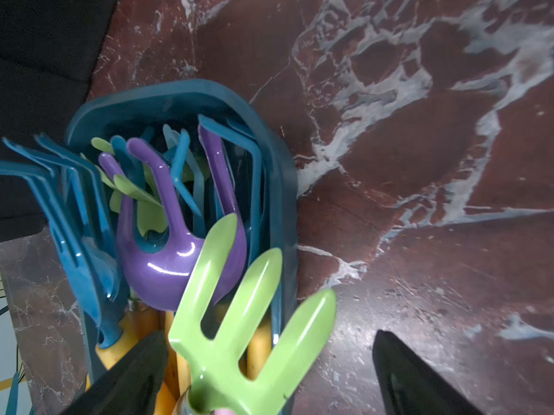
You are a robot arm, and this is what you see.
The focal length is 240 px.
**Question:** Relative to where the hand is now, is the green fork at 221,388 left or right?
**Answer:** Left

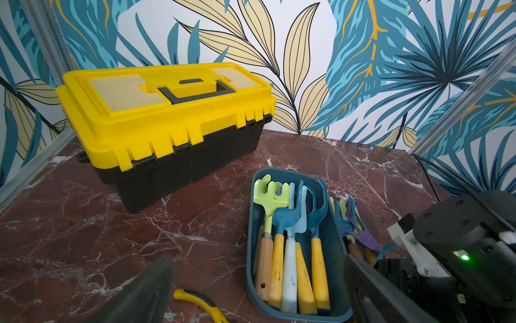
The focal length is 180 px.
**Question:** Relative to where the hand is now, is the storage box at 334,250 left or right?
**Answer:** Right

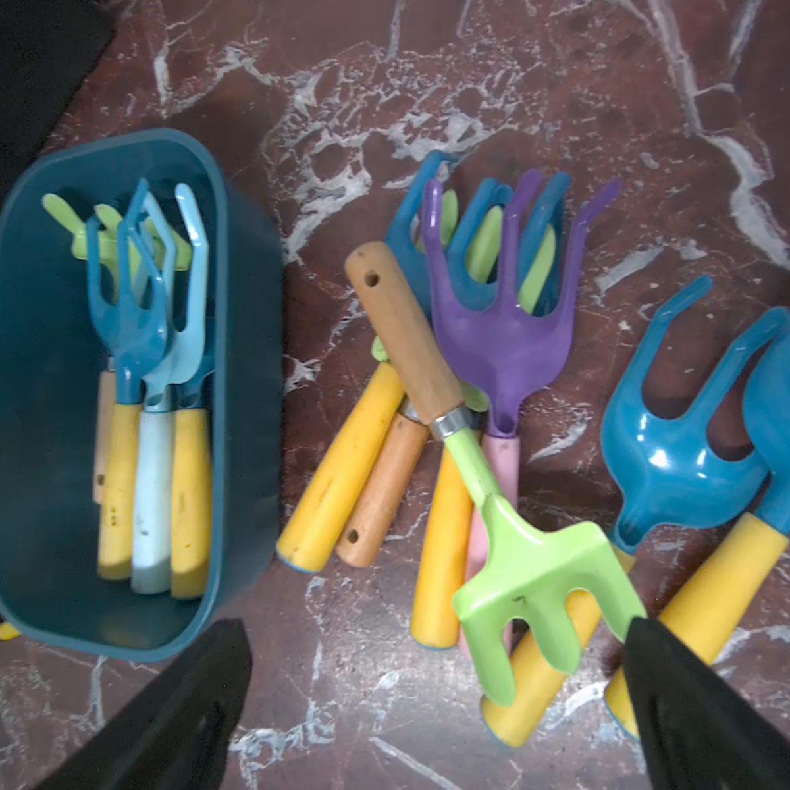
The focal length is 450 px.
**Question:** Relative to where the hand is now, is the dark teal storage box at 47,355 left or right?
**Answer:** Left

